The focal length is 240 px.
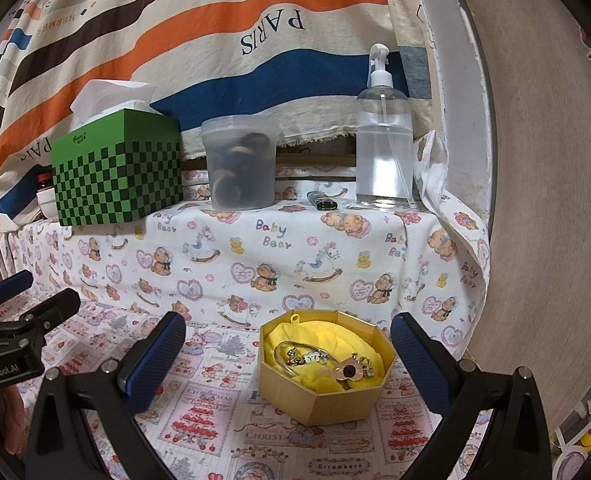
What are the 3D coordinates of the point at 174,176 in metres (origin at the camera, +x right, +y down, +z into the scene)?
(-0.177, -0.094, 0.317)

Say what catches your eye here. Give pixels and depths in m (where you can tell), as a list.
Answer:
- clear spray bottle [384, 143]
- gold octagonal box [323, 396]: 0.134 m
- lighter [323, 202]: 0.249 m

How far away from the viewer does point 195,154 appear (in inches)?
12.53

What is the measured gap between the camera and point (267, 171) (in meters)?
0.261

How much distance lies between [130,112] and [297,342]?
0.302 meters

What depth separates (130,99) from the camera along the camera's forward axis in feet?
0.760

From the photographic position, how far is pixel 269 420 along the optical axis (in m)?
0.149

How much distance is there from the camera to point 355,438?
0.136 meters

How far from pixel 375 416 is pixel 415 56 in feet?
1.173

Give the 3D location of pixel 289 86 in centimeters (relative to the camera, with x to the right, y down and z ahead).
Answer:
(-0.6, -18.1, 24.5)

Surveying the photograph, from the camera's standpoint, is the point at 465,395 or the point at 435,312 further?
the point at 435,312

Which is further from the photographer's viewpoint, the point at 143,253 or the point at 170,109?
the point at 170,109

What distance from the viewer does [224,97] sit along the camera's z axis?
284 millimetres

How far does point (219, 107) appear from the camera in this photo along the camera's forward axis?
28.9cm

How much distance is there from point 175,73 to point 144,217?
21.9 cm

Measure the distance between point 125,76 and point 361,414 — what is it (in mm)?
560

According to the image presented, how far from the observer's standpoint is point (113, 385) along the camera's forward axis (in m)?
0.046

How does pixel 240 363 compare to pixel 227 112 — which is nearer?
pixel 240 363
